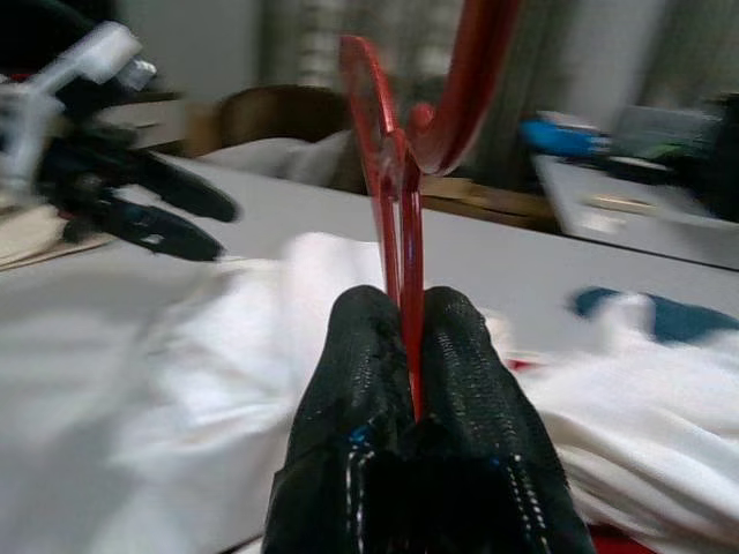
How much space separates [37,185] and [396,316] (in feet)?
0.879

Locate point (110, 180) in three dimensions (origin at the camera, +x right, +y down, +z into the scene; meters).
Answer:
(-0.155, -0.056, 0.286)

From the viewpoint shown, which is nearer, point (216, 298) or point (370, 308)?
point (370, 308)

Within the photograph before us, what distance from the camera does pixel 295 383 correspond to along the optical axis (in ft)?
0.929

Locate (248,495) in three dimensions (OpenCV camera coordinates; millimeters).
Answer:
(-59, 115, 241)

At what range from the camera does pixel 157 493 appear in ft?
0.818

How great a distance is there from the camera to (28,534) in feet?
0.742

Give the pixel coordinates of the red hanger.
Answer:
[393, 185]

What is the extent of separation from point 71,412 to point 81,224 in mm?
118

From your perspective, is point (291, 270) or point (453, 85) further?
point (291, 270)

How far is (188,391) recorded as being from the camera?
28.7cm

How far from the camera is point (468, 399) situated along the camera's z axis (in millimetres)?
63

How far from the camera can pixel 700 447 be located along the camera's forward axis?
0.191 metres

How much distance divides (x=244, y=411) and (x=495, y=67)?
0.832 feet

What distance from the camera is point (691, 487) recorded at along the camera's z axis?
17.7 cm

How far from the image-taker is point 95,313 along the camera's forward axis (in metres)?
0.400

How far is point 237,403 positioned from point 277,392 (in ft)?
0.077

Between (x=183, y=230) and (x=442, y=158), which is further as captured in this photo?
(x=183, y=230)
